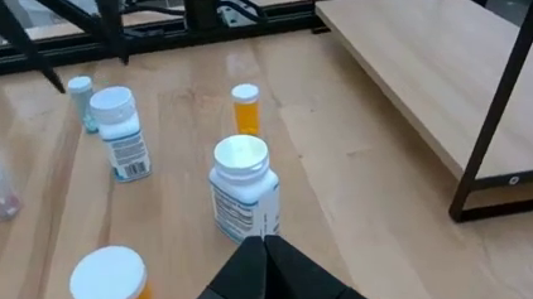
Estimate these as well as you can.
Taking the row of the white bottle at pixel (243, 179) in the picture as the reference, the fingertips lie below it.
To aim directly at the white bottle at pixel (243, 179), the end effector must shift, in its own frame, down.
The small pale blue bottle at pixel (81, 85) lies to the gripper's left.
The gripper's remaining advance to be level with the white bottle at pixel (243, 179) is 17.3 cm.
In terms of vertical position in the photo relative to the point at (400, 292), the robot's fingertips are further up.
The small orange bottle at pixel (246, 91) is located 30.6 cm from the end effector's fingertips.
